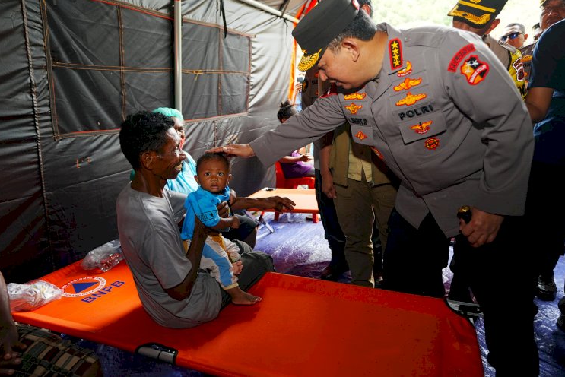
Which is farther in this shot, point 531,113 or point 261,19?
point 261,19

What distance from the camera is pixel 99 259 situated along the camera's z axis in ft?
9.15

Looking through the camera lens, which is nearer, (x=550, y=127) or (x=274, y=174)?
(x=550, y=127)

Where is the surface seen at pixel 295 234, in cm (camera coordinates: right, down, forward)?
(16, 55, 449)

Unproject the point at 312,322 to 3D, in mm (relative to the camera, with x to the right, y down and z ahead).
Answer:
(162, 732, 2038)

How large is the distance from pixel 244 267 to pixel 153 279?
72 cm

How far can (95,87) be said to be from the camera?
3.04 metres

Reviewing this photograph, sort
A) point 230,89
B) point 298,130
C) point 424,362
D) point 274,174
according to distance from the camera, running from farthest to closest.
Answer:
1. point 274,174
2. point 230,89
3. point 298,130
4. point 424,362

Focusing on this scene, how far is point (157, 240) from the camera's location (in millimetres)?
1542

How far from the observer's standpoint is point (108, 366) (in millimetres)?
2214

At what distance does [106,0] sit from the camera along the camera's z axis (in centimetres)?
302

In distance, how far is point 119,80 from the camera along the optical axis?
10.7ft

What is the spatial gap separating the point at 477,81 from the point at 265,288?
1685mm

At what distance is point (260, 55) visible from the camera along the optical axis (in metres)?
5.91

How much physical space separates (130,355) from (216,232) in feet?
3.20

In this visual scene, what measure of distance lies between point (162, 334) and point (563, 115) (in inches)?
101

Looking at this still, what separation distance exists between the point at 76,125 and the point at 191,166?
0.92 m

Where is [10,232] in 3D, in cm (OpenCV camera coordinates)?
(-184, 30, 253)

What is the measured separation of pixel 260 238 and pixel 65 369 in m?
3.06

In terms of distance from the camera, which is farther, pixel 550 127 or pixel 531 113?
pixel 550 127

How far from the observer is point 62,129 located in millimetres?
2800

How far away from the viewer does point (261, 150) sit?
90.9 inches

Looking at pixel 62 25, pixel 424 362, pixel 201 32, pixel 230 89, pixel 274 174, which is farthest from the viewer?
pixel 274 174
